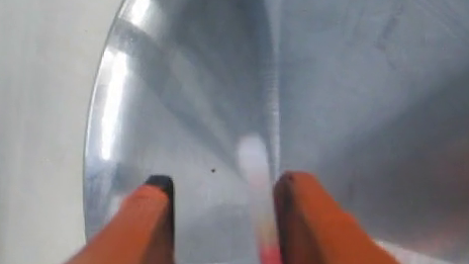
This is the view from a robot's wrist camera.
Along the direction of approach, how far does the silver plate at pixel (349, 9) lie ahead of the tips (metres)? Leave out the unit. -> 0.068
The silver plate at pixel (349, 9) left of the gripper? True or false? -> False
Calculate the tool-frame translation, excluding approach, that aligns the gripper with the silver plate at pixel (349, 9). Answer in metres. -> right by 0.042; up by 0.034
